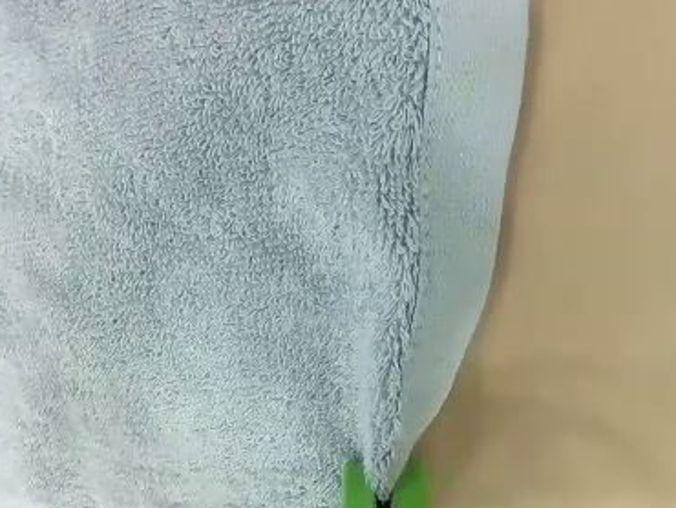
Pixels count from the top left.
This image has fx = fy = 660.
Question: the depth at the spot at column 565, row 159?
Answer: It's roughly 0.125 m from the lens.

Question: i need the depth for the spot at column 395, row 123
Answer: It's 0.128 m away.

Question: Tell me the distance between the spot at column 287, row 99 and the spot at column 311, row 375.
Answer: Roughly 0.062 m in a straight line.

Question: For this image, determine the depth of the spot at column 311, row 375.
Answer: Maybe 0.151 m.

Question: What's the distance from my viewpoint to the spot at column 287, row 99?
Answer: I'd say 0.130 m.

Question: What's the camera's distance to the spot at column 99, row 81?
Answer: 0.135 m.

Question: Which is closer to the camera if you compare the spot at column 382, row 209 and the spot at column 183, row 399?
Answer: The spot at column 382, row 209 is nearer.

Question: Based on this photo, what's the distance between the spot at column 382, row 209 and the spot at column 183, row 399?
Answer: It comes to 0.070 m.

